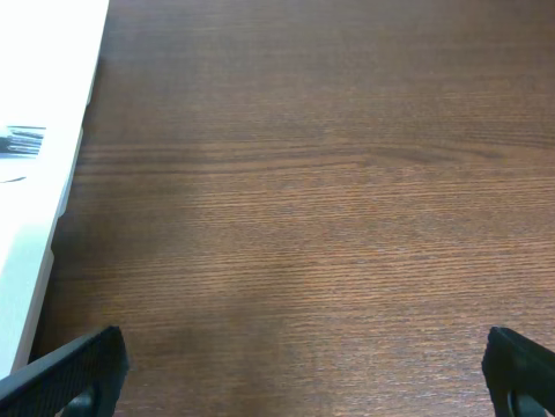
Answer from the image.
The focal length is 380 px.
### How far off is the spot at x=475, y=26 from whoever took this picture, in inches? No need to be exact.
14

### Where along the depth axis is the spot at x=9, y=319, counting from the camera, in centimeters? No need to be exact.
15

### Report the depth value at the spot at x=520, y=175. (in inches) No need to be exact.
10

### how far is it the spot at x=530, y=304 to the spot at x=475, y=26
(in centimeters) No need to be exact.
29

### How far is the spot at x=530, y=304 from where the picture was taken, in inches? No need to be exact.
8

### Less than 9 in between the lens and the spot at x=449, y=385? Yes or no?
yes

